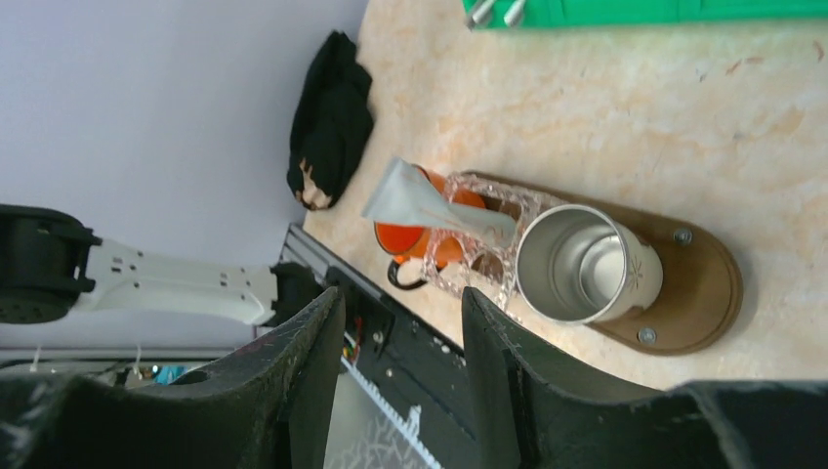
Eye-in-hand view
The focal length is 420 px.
How far ahead of the fingertips is the metal cup, measured along the gripper's pointing direction (cm)? Approximately 10.3 centimetres
Say whether the arm needs to shift left or right to align with the metal cup. Right
